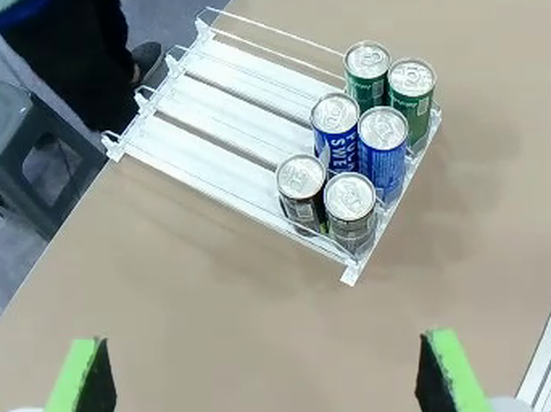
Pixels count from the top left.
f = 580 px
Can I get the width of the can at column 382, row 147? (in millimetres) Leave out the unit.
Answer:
49
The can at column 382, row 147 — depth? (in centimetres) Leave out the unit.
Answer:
56.9
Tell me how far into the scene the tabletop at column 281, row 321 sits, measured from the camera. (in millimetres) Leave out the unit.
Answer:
644
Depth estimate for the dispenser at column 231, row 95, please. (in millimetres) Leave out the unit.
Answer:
796
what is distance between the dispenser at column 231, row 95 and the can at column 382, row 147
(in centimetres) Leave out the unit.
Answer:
29.0
